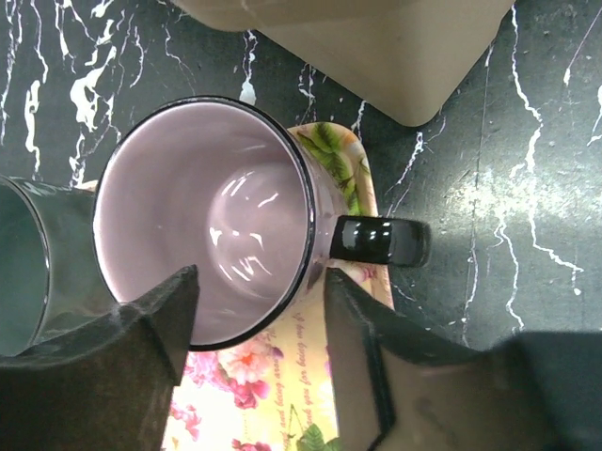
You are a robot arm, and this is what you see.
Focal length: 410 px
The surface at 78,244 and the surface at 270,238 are 8.8 cm apart.
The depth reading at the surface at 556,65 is 18.6 cm.
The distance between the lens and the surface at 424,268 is 20.0 cm.
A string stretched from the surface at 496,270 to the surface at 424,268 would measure 3.1 cm.
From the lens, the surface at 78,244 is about 17.2 cm away.
